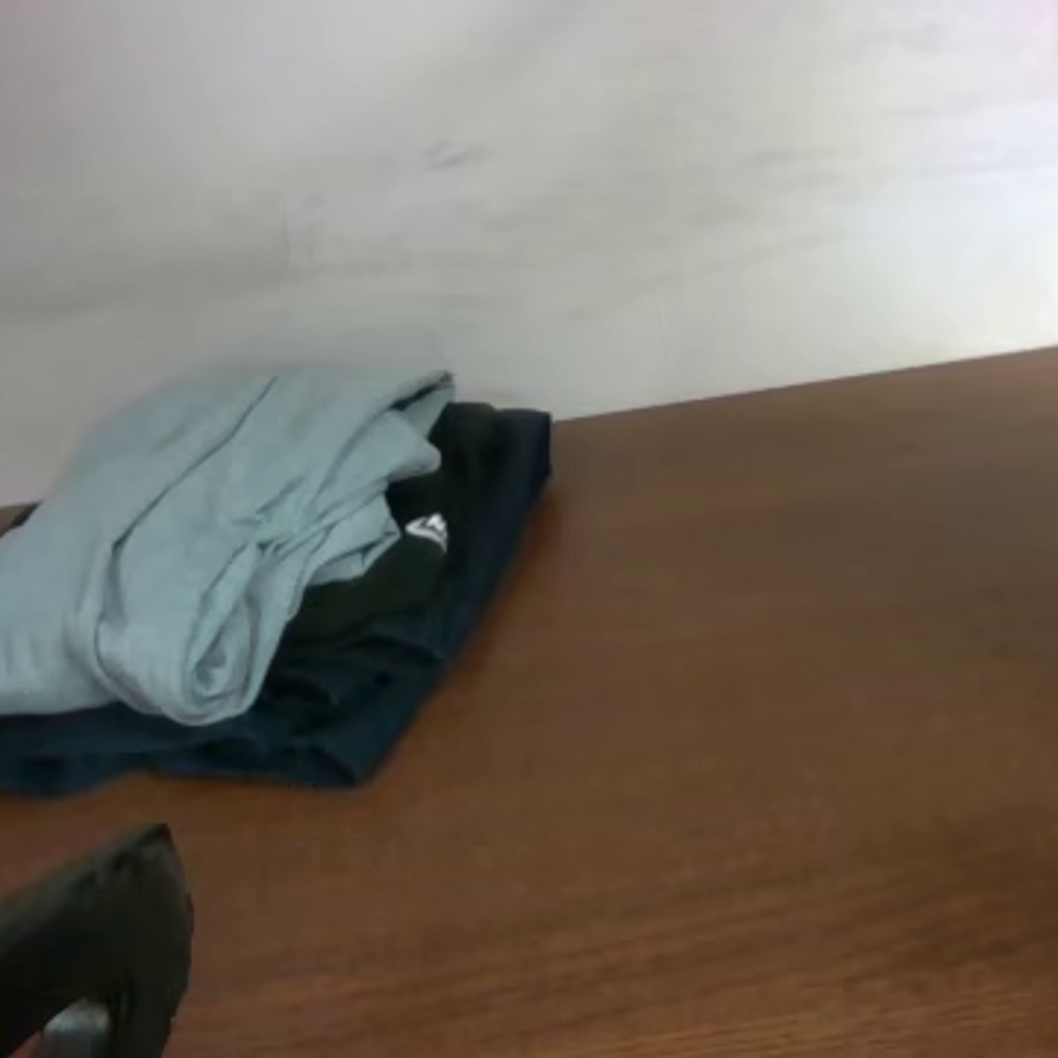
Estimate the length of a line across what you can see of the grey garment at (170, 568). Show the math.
Real size: about 20.7 cm
Edges: (40, 712), (351, 371)
Size in pixels = sqrt((351 - 40)^2 + (712 - 371)^2) = 462 px
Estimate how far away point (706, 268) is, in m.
0.590
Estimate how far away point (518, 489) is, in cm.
48.1
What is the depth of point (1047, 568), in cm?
42.0
